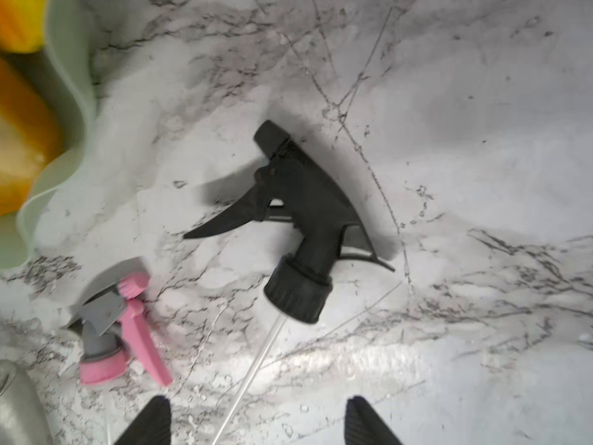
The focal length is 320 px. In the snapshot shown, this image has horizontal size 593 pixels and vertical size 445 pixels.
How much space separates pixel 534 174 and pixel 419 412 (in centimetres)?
12.4

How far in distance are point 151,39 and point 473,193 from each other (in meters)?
0.17

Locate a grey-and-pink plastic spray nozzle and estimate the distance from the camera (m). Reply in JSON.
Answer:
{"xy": [115, 324], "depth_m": 0.206}

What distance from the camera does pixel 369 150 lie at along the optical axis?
0.16 metres

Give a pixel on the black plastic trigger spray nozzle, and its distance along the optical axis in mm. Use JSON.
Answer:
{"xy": [302, 216], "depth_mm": 156}

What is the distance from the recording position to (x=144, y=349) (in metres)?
0.20

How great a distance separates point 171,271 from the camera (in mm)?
199

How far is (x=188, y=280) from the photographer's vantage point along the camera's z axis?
19.7 centimetres

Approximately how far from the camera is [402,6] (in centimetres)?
14.1

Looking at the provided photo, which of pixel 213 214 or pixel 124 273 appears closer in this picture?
pixel 213 214

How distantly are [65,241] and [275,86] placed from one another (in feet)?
0.60

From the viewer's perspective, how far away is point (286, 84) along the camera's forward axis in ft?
0.52

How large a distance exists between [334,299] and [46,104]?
19.4 cm

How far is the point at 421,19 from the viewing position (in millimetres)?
141

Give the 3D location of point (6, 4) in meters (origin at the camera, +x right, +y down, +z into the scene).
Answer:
(-0.132, -0.092, 0.135)

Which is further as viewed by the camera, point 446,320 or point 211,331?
point 211,331

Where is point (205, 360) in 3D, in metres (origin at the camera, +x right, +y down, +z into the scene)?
(-0.062, 0.088, 0.209)

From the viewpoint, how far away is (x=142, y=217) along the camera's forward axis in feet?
0.64

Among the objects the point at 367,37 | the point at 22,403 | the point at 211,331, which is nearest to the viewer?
the point at 367,37
